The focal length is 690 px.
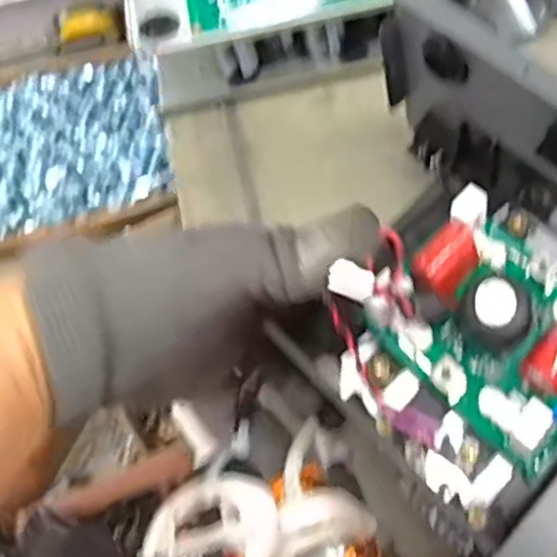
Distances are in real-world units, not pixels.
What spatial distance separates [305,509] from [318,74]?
0.32 metres

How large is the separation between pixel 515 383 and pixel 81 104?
0.42 meters

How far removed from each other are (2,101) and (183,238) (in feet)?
1.28

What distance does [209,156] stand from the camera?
0.49 meters

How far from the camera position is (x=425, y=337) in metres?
0.29

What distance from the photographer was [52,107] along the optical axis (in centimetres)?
56.3

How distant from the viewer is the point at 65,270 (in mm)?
245

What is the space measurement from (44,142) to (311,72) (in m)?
0.21

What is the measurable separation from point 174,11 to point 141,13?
22 millimetres

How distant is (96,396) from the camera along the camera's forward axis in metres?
0.26

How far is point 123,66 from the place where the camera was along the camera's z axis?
565mm

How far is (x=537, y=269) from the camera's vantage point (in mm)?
279

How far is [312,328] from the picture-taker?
31.1 centimetres

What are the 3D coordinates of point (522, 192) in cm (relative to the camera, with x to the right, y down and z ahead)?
(11.4, -4.1, 30.8)

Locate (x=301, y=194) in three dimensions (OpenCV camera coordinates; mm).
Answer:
(17, -59, 462)

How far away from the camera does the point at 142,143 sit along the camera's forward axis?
54.5 cm

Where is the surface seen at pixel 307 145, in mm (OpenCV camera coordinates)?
(22, -94, 475)
